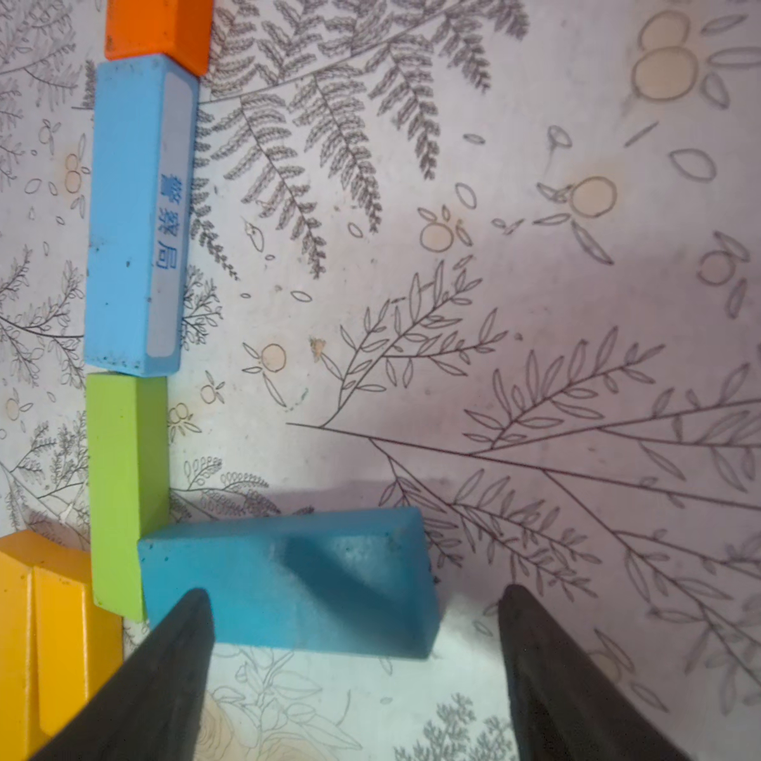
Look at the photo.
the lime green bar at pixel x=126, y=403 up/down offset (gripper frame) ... up: 2.0 cm
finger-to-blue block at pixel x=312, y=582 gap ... 1.8 cm
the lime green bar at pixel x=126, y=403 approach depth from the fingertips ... 5.3 cm
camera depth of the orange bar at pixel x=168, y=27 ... 11.9 cm
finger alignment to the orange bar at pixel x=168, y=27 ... left: 5.3 cm; up: 11.5 cm
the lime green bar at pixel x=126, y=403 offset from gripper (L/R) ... left: 7.3 cm
